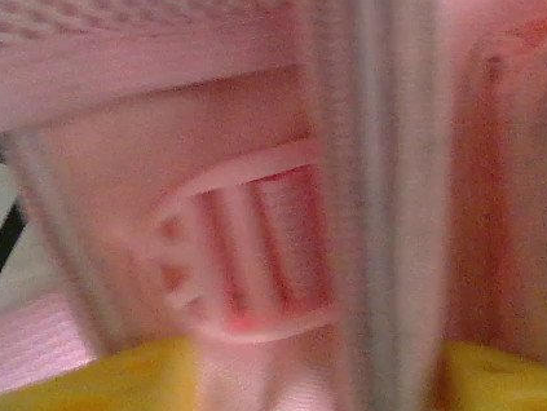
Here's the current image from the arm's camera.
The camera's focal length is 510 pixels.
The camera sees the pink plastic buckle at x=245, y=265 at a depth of 9.0 cm.
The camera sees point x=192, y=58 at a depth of 8.4 cm.
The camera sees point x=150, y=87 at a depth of 8.3 cm.
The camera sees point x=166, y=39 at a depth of 8.3 cm.
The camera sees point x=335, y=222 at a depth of 8.0 cm.
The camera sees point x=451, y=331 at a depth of 9.6 cm.
